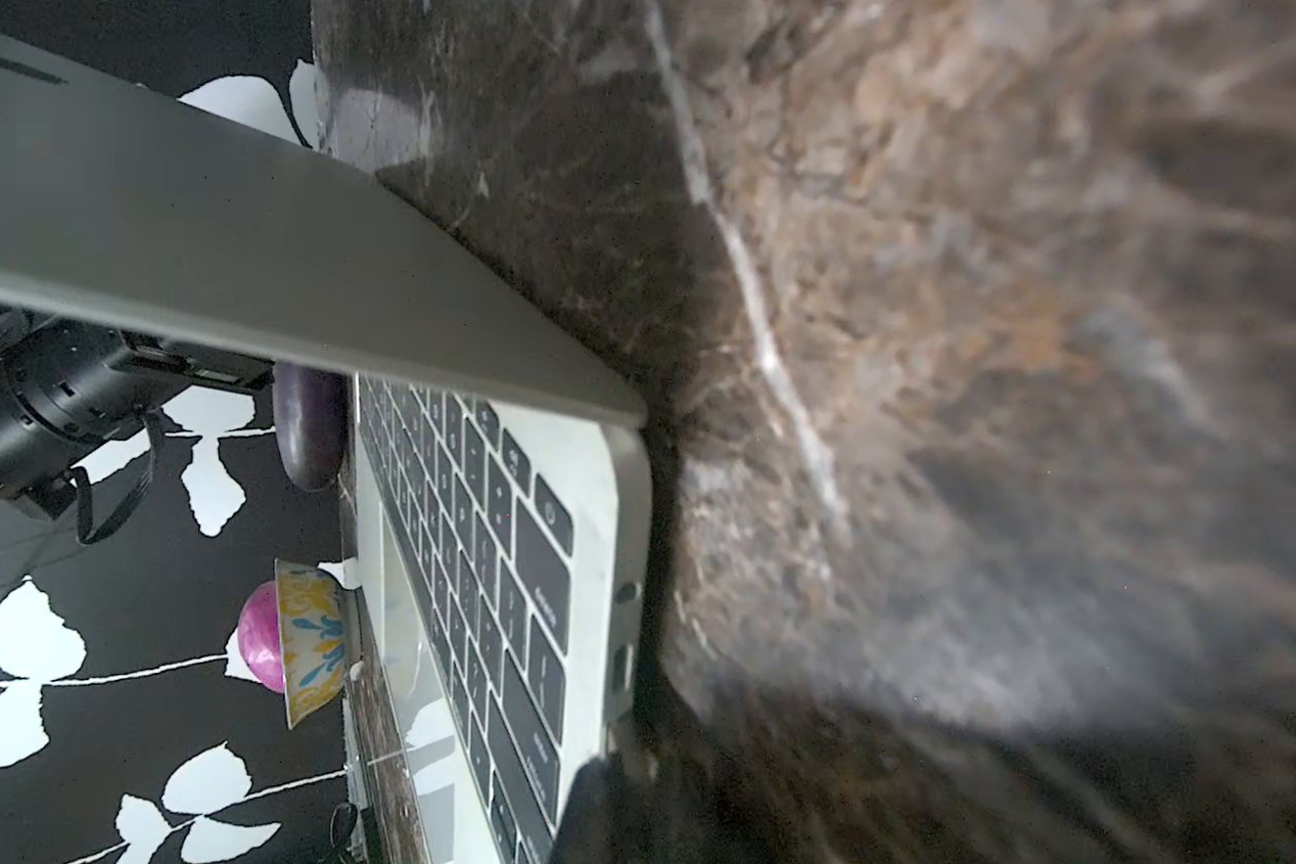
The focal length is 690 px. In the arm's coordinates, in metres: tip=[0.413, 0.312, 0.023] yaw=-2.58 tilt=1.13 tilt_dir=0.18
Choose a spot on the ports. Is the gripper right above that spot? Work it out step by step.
Ports: pixel (620, 667)
Spot straight below the gripper: (691, 767)
Error right in the image ≈ -0.008 m
Error up in the image ≈ 0.011 m
Image right, in the arm's axes = (cos(yaw), sin(yaw)) = (cos(-2.58), sin(-2.58)) = (-0.846, -0.533)
Image up, in the arm's axes = (-sin(yaw), cos(yaw)) = (0.533, -0.846)
Move = error right × image right + error up × image up = -0.008 × (-0.846, -0.533) + 0.011 × (0.533, -0.846) = (0.013, -0.005) m
New position = tip + move = (0.413, 0.312) + (0.013, -0.005) = (0.426, 0.307) m
Distance to move = √(0.013² + (-0.005)²) = 0.014 m
Lined up (within 0.02 m)? 0.014 < 0.02, so yes
